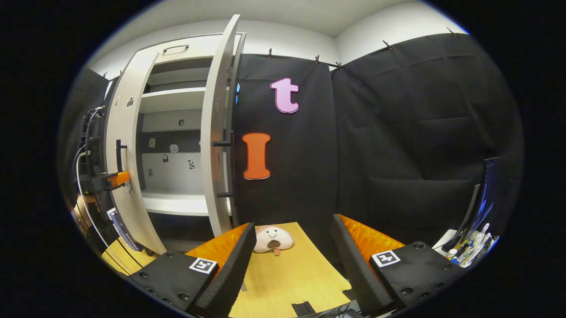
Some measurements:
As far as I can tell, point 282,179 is 97 centimeters from the camera.
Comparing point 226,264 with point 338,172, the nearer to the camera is point 226,264.
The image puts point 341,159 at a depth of 108 centimeters.
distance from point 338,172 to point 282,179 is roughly 44 centimeters
